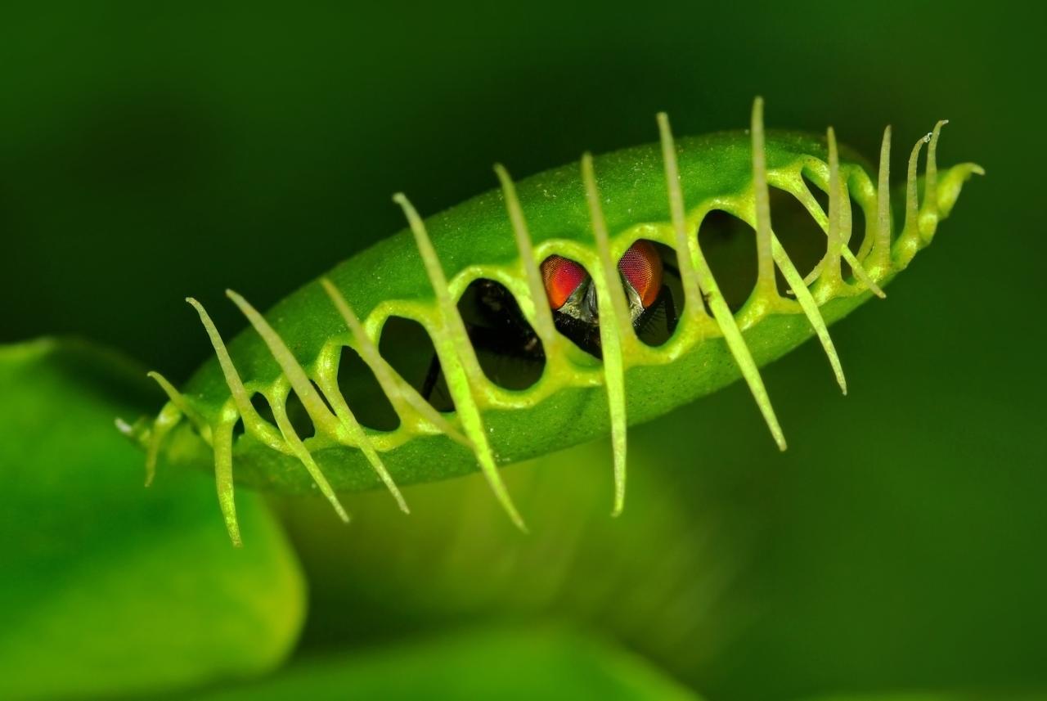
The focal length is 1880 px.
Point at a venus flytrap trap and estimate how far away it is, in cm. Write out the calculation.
Pixel: (539, 318)
Edges: (150, 450), (979, 168)
Size in pixels = sqrt((979 - 150)^2 + (450 - 168)^2) = 876 px
Physical size ≈ 2.5 cm
Distance = focal length * physical size / size in pixels = 1880 * 2.5 / 876 = 5.4 cm
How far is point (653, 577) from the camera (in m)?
0.073
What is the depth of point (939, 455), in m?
0.069
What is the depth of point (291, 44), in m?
0.066
